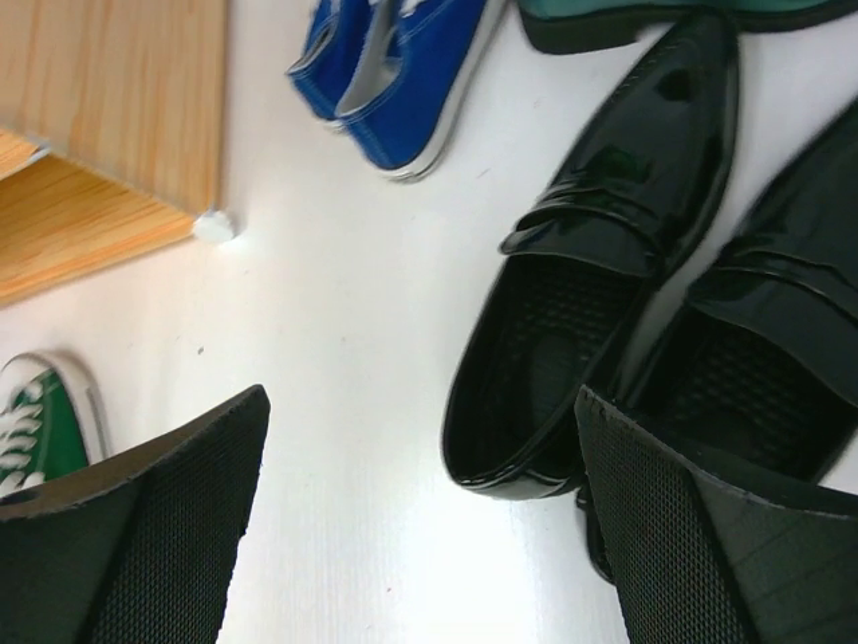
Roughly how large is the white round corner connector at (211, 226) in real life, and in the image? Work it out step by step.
True size ~ 3.6 cm
Edges: (193, 226), (235, 226)
Size in pixels = 235 - 193 = 42 px
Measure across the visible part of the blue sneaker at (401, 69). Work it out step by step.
True size ~ 7.9 cm
Edges: (363, 53), (463, 96)
Size in pixels = sqrt((463 - 363)**2 + (96 - 53)**2) = 109 px
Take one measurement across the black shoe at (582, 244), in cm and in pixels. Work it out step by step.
True size ~ 7.7 cm
Edges: (526, 217), (661, 284)
Size in pixels = sqrt((661 - 526)**2 + (284 - 217)**2) = 151 px
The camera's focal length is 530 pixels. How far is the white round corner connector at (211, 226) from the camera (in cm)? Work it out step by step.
Distance from the camera = focal length * true size / size in pixels = 530 * 3.6 / 42 = 45.4 cm
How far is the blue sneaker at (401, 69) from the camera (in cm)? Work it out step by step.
Distance from the camera = focal length * true size / size in pixels = 530 * 7.9 / 109 = 38.4 cm
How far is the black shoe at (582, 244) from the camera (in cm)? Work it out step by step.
Distance from the camera = focal length * true size / size in pixels = 530 * 7.7 / 151 = 27.0 cm
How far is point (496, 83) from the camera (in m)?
0.396
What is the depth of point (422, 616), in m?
0.331
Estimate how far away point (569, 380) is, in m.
0.291
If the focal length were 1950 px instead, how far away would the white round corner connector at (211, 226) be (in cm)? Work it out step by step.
Distance from the camera = focal length * true size / size in pixels = 1950 * 3.6 / 42 = 167.1 cm
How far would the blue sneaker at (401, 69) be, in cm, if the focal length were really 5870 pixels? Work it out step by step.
Distance from the camera = focal length * true size / size in pixels = 5870 * 7.9 / 109 = 425.4 cm
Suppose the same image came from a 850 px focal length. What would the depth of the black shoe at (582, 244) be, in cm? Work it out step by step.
Distance from the camera = focal length * true size / size in pixels = 850 * 7.7 / 151 = 43.3 cm
